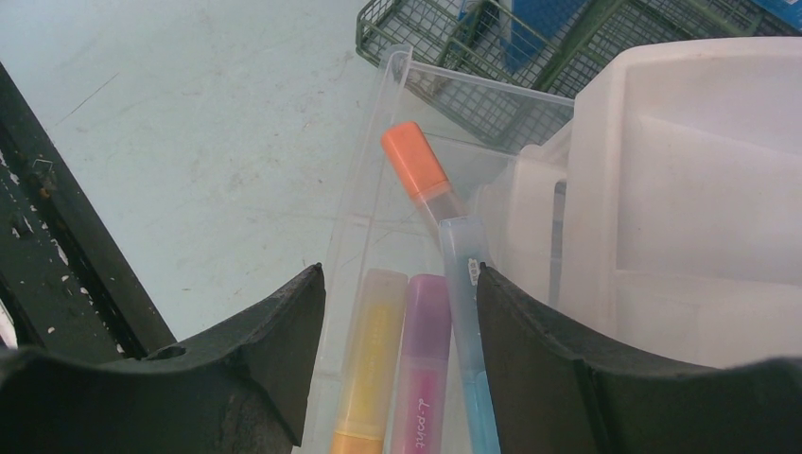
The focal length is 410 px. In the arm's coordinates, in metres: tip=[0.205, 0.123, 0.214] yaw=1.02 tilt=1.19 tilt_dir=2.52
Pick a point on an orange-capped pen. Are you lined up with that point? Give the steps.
Orange-capped pen: pixel (405, 144)
Going straight down, the gripper lands at: (381, 294)
Gap right in the image ≈ 0.011 m
Gap up in the image ≈ 0.081 m
Image right, in the arm's axes = (cos(yaw), sin(yaw)) = (cos(1.02), sin(1.02)) = (0.523, 0.852)
Image up, in the arm's axes = (-sin(yaw), cos(yaw)) = (-0.852, 0.523)
Move = gap right × image right + gap up × image up = 0.011 × (0.523, 0.852) + 0.081 × (-0.852, 0.523) = (-0.063, 0.052) m
Target = tip + move = (0.205, 0.123) + (-0.063, 0.052) = (0.142, 0.175) m
Distance to move = √((-0.063)² + 0.052²) = 0.082 m
Lined up (within 0.02 m)? 0.082 ≥ 0.02, so no
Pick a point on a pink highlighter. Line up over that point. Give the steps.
Pink highlighter: pixel (427, 319)
Going straight down, the gripper lands at: (381, 294)
Gap right in the image ≈ 0.022 m
Gap up in the image ≈ -0.012 m
Image right, in the arm's axes = (cos(yaw), sin(yaw)) = (cos(1.02), sin(1.02)) = (0.523, 0.852)
Image up, in the arm's axes = (-sin(yaw), cos(yaw)) = (-0.852, 0.523)
Move = gap right × image right + gap up × image up = 0.022 × (0.523, 0.852) + (-0.012) × (-0.852, 0.523) = (0.022, 0.012) m
Target = tip + move = (0.205, 0.123) + (0.022, 0.012) = (0.227, 0.135) m
Distance to move = √(0.022² + 0.012²) = 0.025 m
Already lined up (within 0.02 m)? 0.025 ≥ 0.02, so no
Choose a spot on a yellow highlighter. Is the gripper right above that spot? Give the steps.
Yellow highlighter: pixel (369, 373)
Going straight down, the gripper lands at: (381, 294)
Gap right in the image ≈ -0.005 m
Gap up in the image ≈ -0.037 m
Image right, in the arm's axes = (cos(yaw), sin(yaw)) = (cos(1.02), sin(1.02)) = (0.523, 0.852)
Image up, in the arm's axes = (-sin(yaw), cos(yaw)) = (-0.852, 0.523)
Move = gap right × image right + gap up × image up = -0.005 × (0.523, 0.852) + (-0.037) × (-0.852, 0.523) = (0.029, -0.024) m
Target = tip + move = (0.205, 0.123) + (0.029, -0.024) = (0.234, 0.099) m
Distance to move = √(0.029² + (-0.024)²) = 0.038 m
Lined up (within 0.02 m)? 0.038 ≥ 0.02, so no
